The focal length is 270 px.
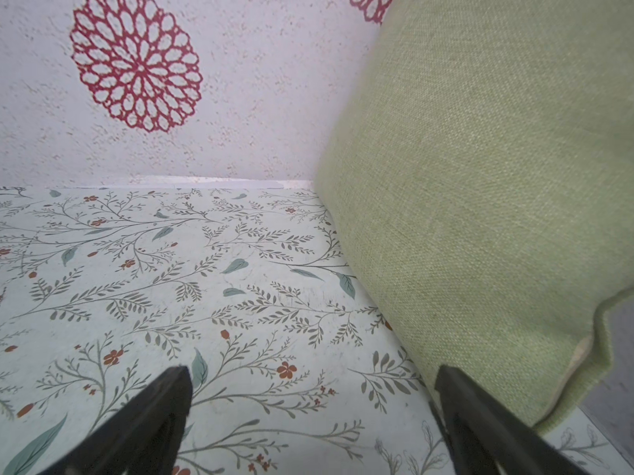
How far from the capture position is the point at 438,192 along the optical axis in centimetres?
20.3

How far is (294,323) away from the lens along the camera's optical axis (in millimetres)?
256

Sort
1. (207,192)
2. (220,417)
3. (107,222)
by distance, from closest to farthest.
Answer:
(220,417), (107,222), (207,192)

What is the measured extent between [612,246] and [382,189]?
6.00 inches

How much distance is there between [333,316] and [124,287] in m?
0.216

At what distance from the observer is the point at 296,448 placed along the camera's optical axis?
0.583 feet

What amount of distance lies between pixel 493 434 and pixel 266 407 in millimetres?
163

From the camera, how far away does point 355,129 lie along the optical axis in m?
0.317

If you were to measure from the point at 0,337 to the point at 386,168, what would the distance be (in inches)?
14.16

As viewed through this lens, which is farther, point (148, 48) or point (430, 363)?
point (148, 48)

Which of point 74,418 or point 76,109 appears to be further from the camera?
point 76,109

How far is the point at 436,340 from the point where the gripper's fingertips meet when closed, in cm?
13.6

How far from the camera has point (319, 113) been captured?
1.609 ft

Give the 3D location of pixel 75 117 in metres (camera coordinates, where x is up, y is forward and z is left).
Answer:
(0.180, 0.419, 0.391)

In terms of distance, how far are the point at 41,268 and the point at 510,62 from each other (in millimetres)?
459

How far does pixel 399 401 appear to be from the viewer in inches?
8.17

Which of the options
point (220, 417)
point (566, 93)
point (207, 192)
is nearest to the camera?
point (566, 93)

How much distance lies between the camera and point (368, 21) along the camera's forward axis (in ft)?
1.422

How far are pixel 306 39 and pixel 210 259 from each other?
360 mm

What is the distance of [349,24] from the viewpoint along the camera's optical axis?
43.0 centimetres

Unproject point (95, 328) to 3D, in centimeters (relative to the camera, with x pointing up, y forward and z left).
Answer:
(-7.5, 23.2, 19.5)

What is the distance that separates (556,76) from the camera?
15.6 centimetres

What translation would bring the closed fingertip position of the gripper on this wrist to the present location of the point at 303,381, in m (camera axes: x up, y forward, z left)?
(-0.057, 0.117, 0.010)

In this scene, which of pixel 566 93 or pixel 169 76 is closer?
pixel 566 93

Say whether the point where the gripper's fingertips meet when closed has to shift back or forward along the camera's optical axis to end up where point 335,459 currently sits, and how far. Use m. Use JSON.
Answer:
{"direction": "forward", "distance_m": 0.079}

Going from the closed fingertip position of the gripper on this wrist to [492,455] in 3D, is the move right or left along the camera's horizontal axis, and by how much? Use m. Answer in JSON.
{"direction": "right", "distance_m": 0.048}

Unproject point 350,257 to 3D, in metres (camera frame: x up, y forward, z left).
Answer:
(-0.020, 0.289, -0.036)
